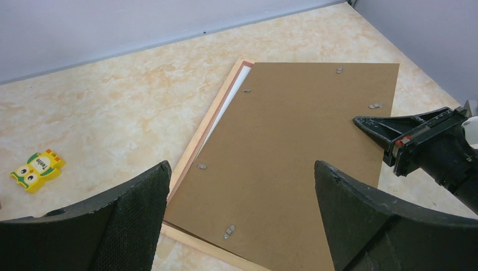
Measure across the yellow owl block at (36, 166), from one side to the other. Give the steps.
Real size ≈ 5.1 cm
Edge pixels: (29, 158), (47, 180)
Apparent size = sqrt((47 - 29)^2 + (180 - 158)^2) = 28 px
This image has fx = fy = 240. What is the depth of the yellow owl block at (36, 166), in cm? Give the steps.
Distance = focal length * real size / apparent size = 240 * 5.1 / 28 = 43.7 cm
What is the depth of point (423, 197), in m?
0.480
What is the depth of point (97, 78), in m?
0.550
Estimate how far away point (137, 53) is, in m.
0.600
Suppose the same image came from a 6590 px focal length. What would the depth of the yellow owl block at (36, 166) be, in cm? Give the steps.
Distance = focal length * real size / apparent size = 6590 * 5.1 / 28 = 1200.3 cm
